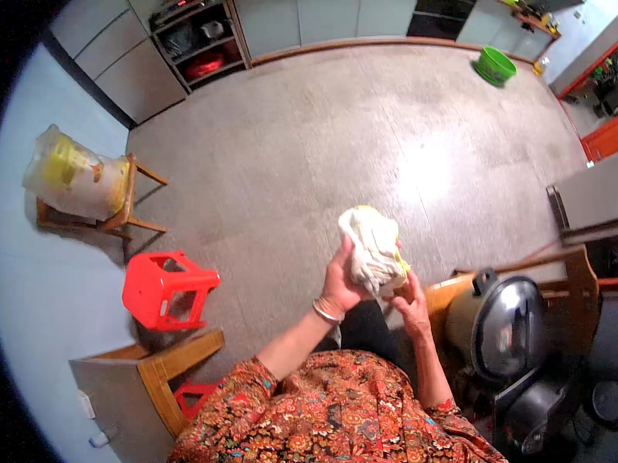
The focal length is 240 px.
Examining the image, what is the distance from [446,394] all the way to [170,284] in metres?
1.120

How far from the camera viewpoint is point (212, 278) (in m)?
1.323

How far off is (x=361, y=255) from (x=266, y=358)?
0.243m

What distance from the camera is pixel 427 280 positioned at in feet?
4.196

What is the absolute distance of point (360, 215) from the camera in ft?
1.301

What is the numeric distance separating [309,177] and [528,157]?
1.809 m

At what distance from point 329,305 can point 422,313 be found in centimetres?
17.8

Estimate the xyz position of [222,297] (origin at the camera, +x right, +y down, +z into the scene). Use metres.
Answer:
(-0.540, 0.397, 1.360)

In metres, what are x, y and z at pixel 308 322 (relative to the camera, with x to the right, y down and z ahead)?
(-0.004, 0.149, 0.371)

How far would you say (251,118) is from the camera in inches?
63.17

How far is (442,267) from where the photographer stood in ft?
4.118

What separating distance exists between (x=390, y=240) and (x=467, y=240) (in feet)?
4.024

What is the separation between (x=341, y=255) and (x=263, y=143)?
136.3 centimetres

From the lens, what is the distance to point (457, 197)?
52.03 inches

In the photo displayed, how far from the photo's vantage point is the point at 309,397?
23.1cm

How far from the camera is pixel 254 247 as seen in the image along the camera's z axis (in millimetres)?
1391

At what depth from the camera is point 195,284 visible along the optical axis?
1.163m

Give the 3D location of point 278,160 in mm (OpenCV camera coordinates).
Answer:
(-204, -450, 1469)
